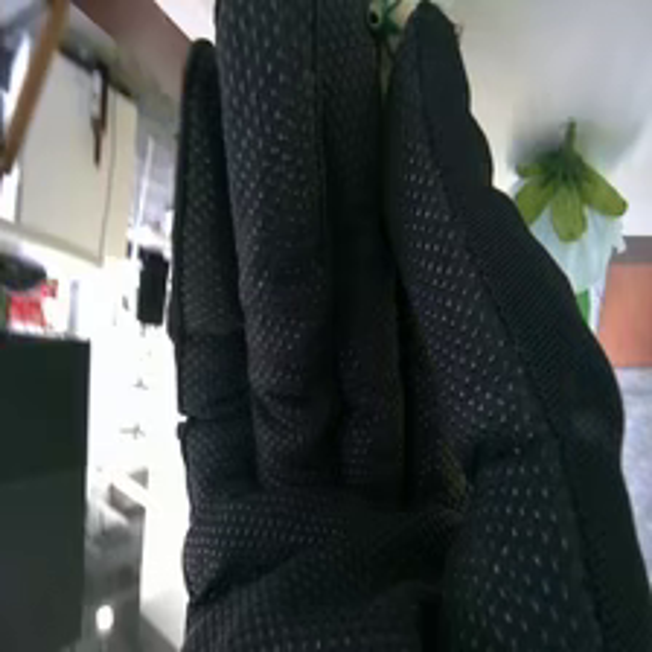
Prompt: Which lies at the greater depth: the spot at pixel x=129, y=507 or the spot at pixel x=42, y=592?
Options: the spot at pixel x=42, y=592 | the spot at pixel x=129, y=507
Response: the spot at pixel x=129, y=507

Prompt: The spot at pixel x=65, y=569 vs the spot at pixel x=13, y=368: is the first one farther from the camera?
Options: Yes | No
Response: Yes

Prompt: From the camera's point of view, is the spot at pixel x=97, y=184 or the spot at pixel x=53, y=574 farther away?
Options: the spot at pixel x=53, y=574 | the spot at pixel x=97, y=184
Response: the spot at pixel x=97, y=184

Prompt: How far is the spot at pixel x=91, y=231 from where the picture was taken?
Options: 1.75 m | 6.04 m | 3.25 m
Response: 1.75 m

